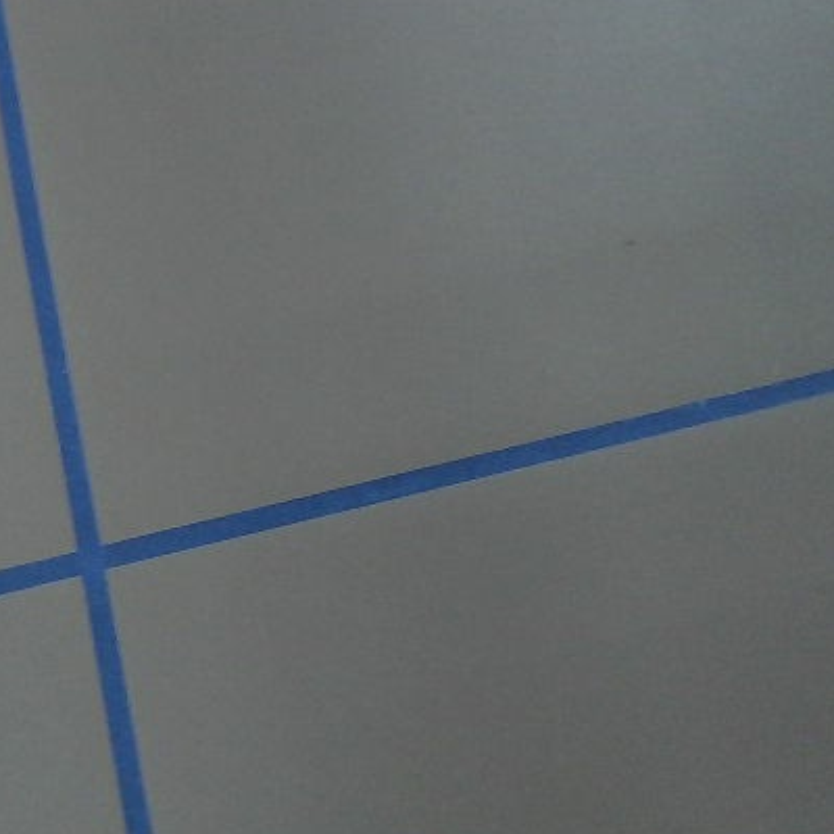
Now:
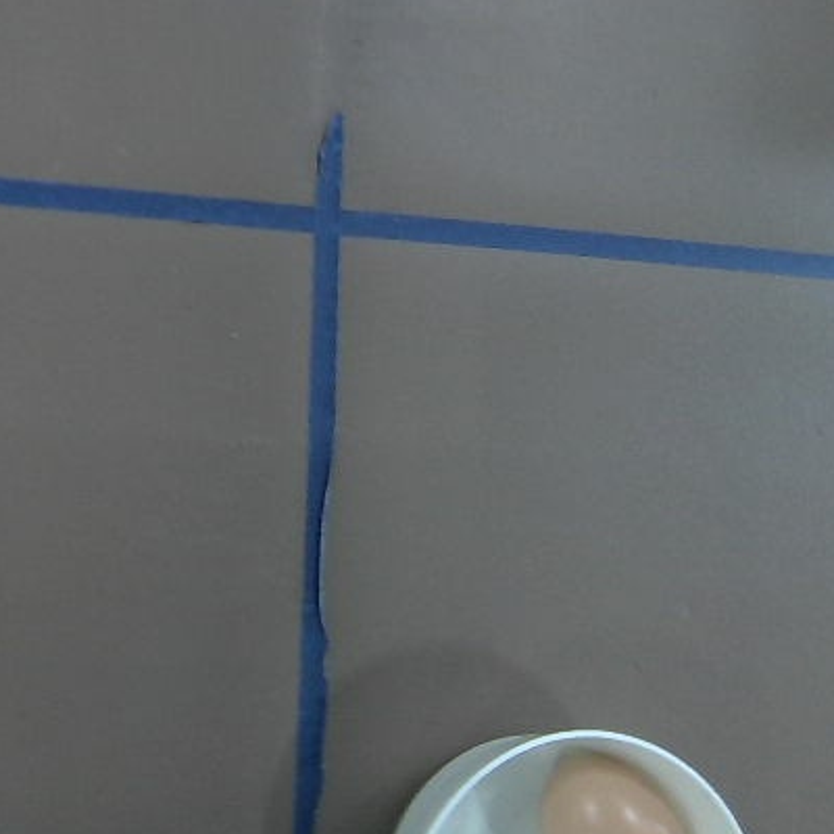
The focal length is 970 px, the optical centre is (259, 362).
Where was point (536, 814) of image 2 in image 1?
out of view
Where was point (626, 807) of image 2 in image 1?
out of view
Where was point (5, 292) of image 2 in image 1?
[783, 475]
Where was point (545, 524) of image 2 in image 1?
out of view
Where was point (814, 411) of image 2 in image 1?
out of view
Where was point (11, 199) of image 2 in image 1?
[757, 402]
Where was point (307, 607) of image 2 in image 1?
out of view
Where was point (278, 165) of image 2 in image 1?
out of view
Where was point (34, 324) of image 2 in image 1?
[813, 492]
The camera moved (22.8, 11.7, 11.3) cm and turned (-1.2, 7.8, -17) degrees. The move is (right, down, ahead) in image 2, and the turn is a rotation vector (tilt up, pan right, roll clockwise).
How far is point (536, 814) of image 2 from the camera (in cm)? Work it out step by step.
Match in image 1: out of view, so can't triangulate
Depth by eye: about 32.2 cm
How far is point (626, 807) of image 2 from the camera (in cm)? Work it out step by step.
Match in image 1: out of view, so can't triangulate
Depth by eye: about 31.2 cm
